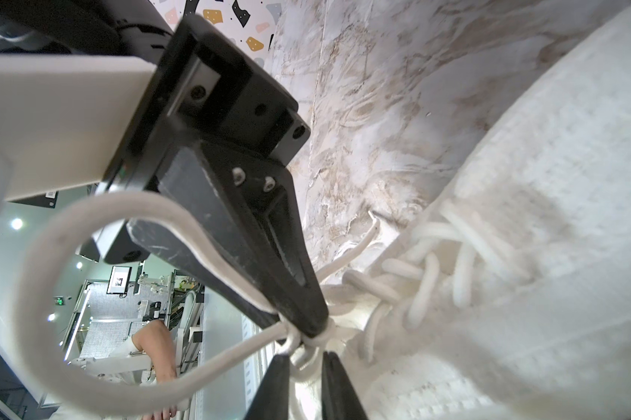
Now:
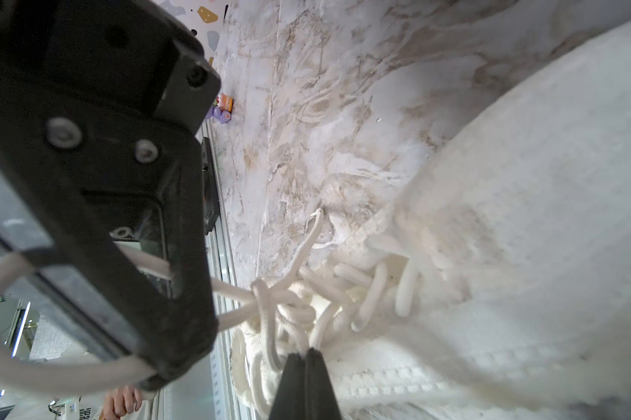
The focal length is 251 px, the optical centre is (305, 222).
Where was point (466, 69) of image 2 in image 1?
[529, 51]
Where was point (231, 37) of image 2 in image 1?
[276, 60]
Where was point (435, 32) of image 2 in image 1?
[491, 21]
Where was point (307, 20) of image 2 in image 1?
[351, 33]
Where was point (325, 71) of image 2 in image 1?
[370, 76]
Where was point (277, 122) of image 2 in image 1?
[319, 130]
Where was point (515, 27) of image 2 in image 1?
[588, 0]
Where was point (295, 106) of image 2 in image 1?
[338, 112]
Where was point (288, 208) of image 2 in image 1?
[329, 211]
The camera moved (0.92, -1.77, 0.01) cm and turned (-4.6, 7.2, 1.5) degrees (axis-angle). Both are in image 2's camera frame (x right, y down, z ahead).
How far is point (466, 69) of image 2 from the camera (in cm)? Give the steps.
Match in image 1: (529, 51)
Lens distortion: small, but non-square pixels can throw off triangulation
Estimated depth ≈ 12.6 cm
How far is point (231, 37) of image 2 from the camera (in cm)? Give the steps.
Match in image 1: (276, 60)
Lens distortion: small, but non-square pixels can throw off triangulation
Estimated depth ≈ 46.6 cm
